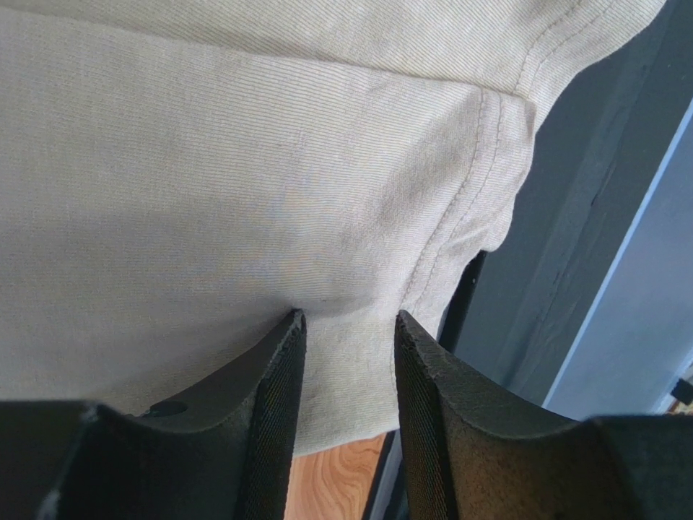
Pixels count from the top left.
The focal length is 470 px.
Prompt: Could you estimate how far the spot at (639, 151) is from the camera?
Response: 22.0 centimetres

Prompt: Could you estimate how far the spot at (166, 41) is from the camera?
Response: 9.4 centimetres

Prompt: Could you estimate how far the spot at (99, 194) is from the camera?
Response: 10.2 centimetres

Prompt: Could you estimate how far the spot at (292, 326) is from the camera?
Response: 12.8 centimetres

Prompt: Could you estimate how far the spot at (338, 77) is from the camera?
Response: 11.7 centimetres

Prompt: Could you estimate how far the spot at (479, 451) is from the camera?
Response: 4.5 centimetres

